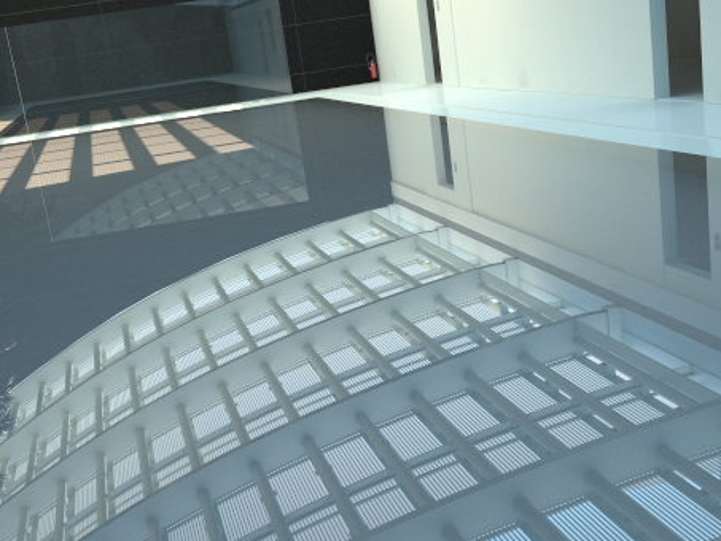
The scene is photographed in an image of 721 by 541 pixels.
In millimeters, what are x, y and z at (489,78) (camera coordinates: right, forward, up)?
(2631, 29804, 3769)

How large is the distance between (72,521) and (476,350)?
102 inches

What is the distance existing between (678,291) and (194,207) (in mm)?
8689

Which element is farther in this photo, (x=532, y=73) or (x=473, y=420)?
(x=532, y=73)

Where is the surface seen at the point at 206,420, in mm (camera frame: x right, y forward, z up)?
(-722, 6522, -692)

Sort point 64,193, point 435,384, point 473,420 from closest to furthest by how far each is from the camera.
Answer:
point 473,420
point 435,384
point 64,193

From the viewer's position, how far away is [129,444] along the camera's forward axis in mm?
6289

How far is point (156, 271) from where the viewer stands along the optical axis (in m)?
11.5

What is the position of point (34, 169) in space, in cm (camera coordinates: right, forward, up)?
(-574, 2569, 170)

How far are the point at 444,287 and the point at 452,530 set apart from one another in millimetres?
4508

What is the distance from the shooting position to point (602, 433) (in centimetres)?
546

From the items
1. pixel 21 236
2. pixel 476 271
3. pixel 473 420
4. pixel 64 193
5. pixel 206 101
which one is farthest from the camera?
pixel 206 101

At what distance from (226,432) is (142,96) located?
1312 inches

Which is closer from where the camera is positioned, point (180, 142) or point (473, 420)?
point (473, 420)

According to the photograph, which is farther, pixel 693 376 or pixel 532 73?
pixel 532 73

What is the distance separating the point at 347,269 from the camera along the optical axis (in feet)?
33.6

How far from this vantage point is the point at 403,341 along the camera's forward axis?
7632 mm

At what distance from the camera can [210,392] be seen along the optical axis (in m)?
7.08

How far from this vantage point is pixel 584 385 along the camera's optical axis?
6205 mm

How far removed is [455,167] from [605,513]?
11.7 m

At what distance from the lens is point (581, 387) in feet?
20.3

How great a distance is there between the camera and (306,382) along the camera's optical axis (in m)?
7.00

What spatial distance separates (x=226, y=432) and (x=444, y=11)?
27084 millimetres
